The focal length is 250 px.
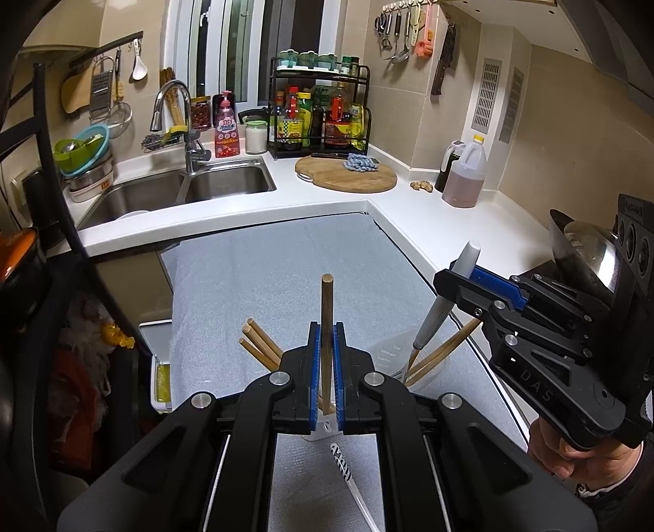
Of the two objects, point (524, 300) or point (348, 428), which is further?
point (524, 300)

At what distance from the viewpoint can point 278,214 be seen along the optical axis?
616 millimetres

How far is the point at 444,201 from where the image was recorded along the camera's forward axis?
74.9 centimetres

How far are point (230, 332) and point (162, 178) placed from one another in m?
0.780

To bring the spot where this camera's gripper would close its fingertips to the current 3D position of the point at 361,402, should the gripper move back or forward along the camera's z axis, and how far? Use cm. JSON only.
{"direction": "back", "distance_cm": 6.3}

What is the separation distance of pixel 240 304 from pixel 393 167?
2.431 feet

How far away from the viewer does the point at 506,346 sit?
8.5 cm

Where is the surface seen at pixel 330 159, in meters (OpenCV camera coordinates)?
(0.009, -0.392, 0.871)

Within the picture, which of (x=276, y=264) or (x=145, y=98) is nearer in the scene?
(x=276, y=264)

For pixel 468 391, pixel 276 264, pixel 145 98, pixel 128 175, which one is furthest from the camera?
pixel 128 175

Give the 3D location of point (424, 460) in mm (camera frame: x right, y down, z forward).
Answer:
(22, 45, 41)

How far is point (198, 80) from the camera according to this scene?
0.787 metres

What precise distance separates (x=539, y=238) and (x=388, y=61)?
2.831 ft

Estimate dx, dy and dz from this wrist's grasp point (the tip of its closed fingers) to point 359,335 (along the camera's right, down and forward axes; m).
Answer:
(0.054, 0.081, 0.277)

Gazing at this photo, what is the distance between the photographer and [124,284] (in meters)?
0.554

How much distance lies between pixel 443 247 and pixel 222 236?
0.527 m

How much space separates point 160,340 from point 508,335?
3.080ft

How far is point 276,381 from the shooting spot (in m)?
0.073

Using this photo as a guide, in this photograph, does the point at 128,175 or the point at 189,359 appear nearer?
the point at 189,359

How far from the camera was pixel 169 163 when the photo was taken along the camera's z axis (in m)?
0.868

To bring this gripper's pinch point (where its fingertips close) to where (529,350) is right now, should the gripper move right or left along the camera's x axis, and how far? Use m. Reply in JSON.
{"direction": "right", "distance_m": 0.088}

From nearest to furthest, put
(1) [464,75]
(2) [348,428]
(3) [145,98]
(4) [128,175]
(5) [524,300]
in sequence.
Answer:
(2) [348,428] → (5) [524,300] → (1) [464,75] → (3) [145,98] → (4) [128,175]

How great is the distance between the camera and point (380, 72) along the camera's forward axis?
773 millimetres

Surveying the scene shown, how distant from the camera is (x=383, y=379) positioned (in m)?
0.075

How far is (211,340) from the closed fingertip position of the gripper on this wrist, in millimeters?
317

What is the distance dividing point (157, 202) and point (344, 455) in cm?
105.6

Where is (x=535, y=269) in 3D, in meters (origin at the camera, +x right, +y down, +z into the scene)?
(0.570, 0.011, 0.514)
